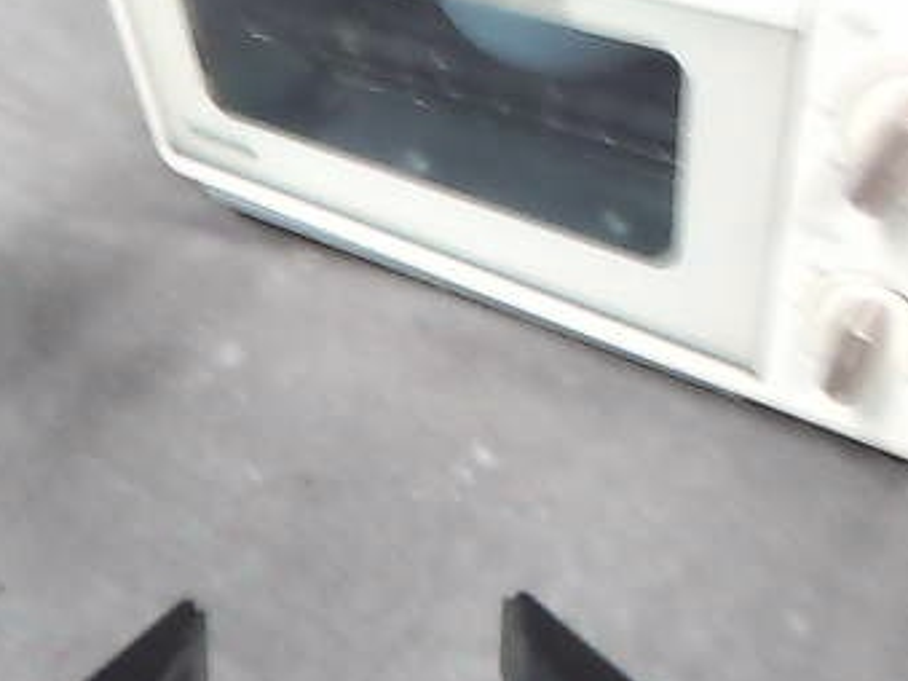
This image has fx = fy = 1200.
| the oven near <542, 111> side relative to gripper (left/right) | Right |
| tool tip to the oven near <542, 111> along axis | 0.309 metres |
